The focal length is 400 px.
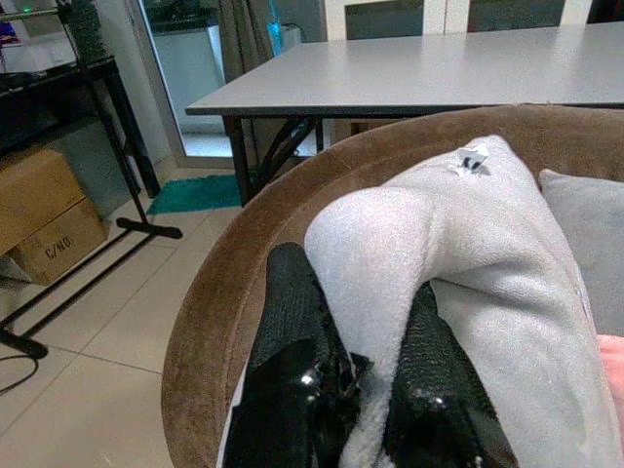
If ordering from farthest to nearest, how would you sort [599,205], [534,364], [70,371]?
[70,371] > [599,205] > [534,364]

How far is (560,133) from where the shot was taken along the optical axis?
19.58 inches

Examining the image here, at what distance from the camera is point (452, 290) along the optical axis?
9.6cm

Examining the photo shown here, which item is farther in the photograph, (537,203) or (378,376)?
(537,203)

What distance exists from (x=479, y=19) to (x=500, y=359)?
122.4cm

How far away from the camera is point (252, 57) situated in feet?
5.118

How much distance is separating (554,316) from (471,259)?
2.9 cm

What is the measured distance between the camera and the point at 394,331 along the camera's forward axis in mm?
58

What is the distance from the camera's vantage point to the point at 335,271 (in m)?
0.066

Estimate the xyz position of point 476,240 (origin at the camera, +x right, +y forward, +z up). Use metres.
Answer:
(0.035, 0.084, -0.002)

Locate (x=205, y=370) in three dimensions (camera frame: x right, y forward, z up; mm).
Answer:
(-109, 398, -141)

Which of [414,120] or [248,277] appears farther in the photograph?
[414,120]

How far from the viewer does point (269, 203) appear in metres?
0.505

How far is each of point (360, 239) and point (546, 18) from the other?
1256 millimetres

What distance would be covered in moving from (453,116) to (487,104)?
85mm

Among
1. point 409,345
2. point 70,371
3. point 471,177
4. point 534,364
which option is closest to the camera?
point 409,345

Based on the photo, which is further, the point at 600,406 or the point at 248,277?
the point at 248,277

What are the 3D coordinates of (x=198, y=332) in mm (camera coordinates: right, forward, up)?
(-121, 416, -108)

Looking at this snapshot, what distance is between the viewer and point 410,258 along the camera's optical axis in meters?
0.062

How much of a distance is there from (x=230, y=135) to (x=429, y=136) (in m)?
0.445

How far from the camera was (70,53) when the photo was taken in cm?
140.6

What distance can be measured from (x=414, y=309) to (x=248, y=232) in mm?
425

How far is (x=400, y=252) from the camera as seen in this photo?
2.43 inches
